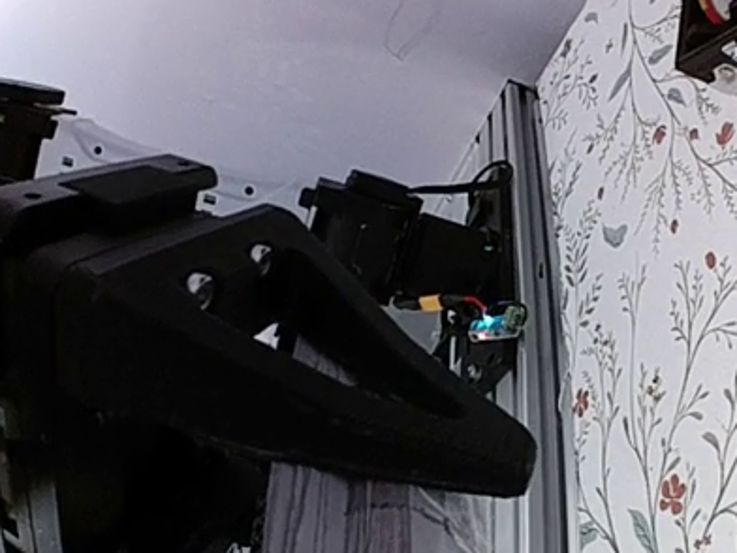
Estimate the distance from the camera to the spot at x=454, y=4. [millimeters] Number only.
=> 549
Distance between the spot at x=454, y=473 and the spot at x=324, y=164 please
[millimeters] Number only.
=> 660
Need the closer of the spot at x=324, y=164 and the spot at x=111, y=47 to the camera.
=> spot at x=111, y=47
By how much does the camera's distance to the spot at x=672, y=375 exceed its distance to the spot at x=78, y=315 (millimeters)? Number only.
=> 152
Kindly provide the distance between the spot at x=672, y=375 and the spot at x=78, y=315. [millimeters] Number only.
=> 229
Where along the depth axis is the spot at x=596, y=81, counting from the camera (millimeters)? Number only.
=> 398
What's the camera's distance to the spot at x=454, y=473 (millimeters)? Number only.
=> 98
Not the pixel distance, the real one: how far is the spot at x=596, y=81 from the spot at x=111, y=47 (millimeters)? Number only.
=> 500
